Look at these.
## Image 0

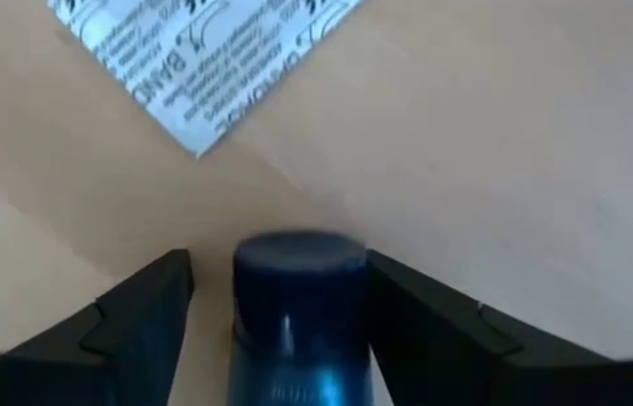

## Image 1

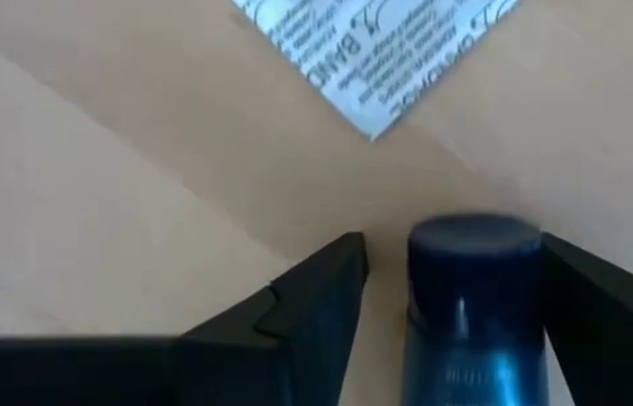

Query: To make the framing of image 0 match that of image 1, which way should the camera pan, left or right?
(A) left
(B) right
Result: (A) left
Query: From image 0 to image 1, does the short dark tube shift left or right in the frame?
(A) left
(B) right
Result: (B) right
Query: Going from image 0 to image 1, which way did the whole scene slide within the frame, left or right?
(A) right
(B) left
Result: (A) right
